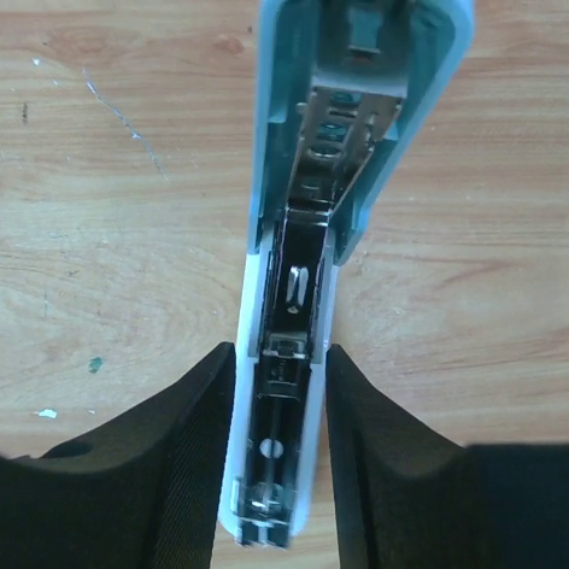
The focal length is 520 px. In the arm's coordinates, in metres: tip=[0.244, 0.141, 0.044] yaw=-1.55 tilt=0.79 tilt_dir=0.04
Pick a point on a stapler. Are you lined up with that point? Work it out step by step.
Stapler: at (359, 57)
Going straight down, the gripper lands at: (279, 354)
Error right in the image ~ 0.016 m
Error up in the image ~ 0.060 m
Image right, in the arm's axes = (cos(yaw), sin(yaw)) = (cos(-1.55), sin(-1.55)) = (0.021, -1.000)
Image up, in the arm's axes = (-sin(yaw), cos(yaw)) = (1.000, 0.021)
Move = error right * image right + error up * image up = 0.016 * (0.021, -1.000) + 0.060 * (1.000, 0.021) = (0.060, -0.015) m
Target = tip + move = (0.244, 0.141) + (0.060, -0.015) = (0.304, 0.126) m
Length of the move = sqrt(0.060**2 + (-0.015)**2) = 0.062 m
Lined up (within 0.02 m)? 0.062 >= 0.02, so no
